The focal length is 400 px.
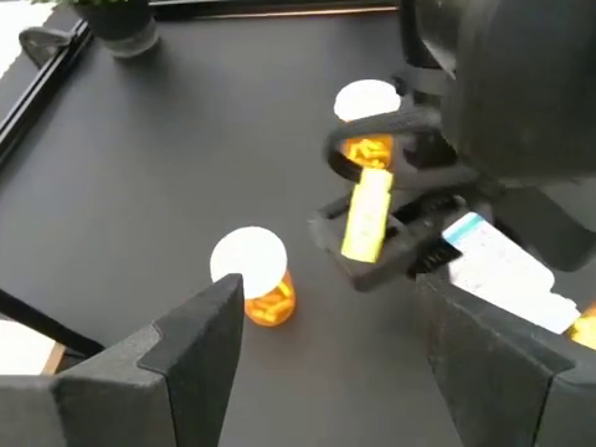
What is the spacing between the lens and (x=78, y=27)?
50.8 centimetres

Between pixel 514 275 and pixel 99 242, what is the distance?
1.049 ft

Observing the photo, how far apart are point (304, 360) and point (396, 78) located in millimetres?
182

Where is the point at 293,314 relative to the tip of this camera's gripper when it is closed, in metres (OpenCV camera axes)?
(-0.011, 0.045, 0.177)

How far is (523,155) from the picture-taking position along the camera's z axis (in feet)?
0.329

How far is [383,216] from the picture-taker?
0.566ft

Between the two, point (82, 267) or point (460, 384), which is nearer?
point (460, 384)

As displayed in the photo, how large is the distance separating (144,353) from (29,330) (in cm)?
25.0

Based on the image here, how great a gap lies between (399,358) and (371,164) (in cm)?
15.2

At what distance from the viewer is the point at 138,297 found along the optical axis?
12.28 inches

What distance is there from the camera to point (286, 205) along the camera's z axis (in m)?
0.340

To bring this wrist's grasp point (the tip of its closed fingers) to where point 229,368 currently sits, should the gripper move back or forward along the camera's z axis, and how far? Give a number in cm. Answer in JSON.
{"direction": "back", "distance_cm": 1.8}

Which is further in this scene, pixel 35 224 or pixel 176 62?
pixel 176 62

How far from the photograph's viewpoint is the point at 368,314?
27.9 cm

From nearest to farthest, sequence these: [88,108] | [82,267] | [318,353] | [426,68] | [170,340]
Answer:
[170,340], [426,68], [318,353], [82,267], [88,108]

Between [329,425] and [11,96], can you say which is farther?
[11,96]

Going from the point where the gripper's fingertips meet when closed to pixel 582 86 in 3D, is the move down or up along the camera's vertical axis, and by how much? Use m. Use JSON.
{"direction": "up", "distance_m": 0.050}

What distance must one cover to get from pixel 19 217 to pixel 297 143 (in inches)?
10.82

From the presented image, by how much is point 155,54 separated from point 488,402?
0.523 metres

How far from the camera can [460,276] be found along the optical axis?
0.235 metres

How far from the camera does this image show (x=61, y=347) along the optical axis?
0.834 ft

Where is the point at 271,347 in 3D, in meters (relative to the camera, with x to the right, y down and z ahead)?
(-0.018, 0.085, 0.276)

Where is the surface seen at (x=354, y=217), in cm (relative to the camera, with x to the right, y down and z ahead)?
(2.4, -0.2, 17.3)

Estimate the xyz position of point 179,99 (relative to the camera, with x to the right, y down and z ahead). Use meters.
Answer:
(-0.129, -0.134, 0.436)

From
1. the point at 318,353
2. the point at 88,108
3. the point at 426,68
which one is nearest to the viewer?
the point at 426,68

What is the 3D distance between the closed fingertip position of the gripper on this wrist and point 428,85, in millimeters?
113

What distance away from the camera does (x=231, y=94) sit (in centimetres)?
42.6
